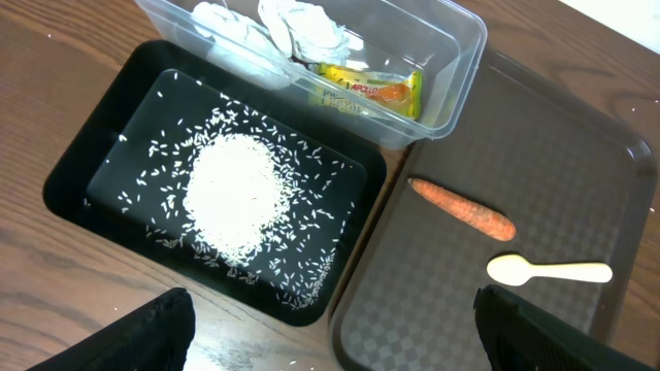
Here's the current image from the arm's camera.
- Which half of the photo should I crop off to keep the carrot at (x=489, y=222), left or right?
(A) right
(B) left
- B
- To centre the black tray at (x=166, y=78), which direction would be counterproductive to pan, right or left?
(A) right
(B) left
- A
